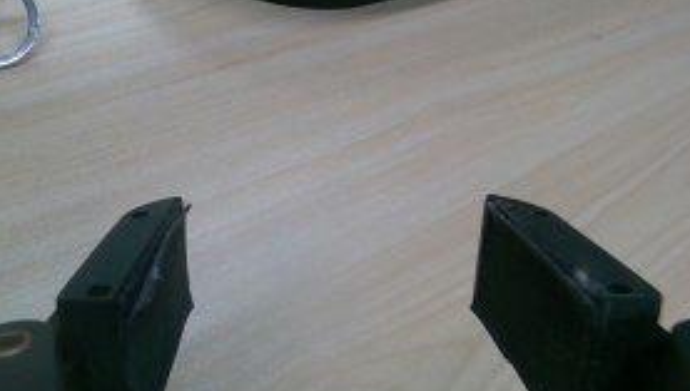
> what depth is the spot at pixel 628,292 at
7.3cm.
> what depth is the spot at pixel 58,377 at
5.7cm.
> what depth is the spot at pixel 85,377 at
6.6cm.
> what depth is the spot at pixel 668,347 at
7.1cm.
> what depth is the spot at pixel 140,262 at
7.4cm.
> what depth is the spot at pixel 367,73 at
21.0cm.
